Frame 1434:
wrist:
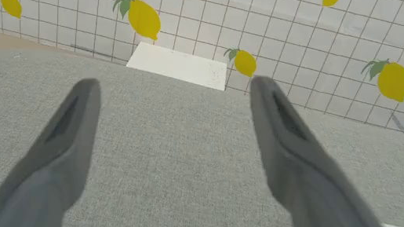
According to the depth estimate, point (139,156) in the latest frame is 12.2 in from the camera.
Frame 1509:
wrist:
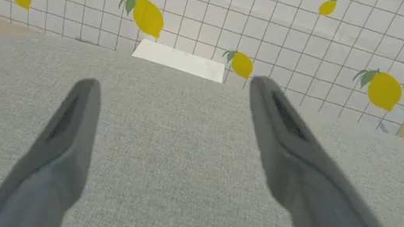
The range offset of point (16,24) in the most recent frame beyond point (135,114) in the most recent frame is 24.4 in.
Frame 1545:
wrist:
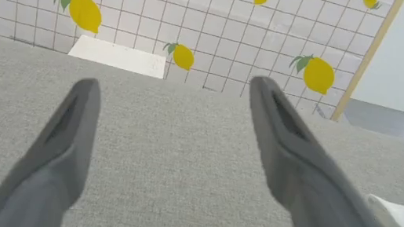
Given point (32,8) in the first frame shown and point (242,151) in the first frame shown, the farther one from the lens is point (32,8) in the first frame shown.
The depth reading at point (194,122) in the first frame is 14.3 in.
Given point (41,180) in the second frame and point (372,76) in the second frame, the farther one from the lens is point (372,76) in the second frame.
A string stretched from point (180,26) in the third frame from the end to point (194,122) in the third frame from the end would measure 22.7 in.
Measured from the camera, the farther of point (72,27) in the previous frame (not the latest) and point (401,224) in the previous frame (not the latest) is point (72,27) in the previous frame (not the latest).
